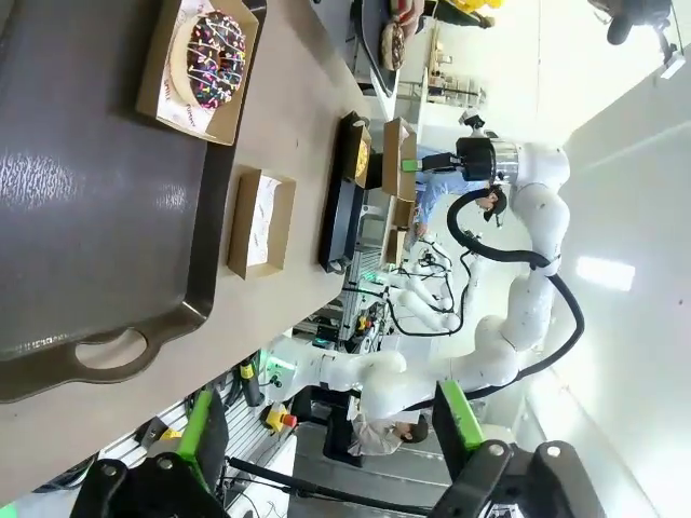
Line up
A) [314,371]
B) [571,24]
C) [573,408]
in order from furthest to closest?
[571,24] → [573,408] → [314,371]

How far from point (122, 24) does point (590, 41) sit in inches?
206.78

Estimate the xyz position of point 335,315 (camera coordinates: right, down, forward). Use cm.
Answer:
(-7.1, 37.0, 278.5)

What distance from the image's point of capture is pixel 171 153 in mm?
332

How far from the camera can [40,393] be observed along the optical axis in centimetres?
19.7

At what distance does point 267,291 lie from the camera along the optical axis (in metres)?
0.636

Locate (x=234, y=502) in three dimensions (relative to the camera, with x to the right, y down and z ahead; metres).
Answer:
(-0.296, 0.639, 0.884)

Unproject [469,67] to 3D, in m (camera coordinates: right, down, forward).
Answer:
(1.544, -2.449, 4.274)

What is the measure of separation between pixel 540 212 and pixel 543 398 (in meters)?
3.527

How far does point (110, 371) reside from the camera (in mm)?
263

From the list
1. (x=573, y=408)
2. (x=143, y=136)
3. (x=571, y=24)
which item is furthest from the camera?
(x=571, y=24)

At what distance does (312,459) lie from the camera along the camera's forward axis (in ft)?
13.553

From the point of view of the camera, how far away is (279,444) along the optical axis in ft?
4.084

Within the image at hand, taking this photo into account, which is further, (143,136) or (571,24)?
(571,24)

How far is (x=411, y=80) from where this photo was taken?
4253 mm

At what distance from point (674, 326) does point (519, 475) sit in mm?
2445

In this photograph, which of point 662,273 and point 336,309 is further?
point 336,309

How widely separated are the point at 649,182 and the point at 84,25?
3065 millimetres

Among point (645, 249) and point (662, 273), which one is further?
point (645, 249)

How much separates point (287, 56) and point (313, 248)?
432mm

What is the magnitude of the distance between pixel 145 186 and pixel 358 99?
78.2 cm

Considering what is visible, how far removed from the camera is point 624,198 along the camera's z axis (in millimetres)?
2513

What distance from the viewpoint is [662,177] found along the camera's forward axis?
1.947m
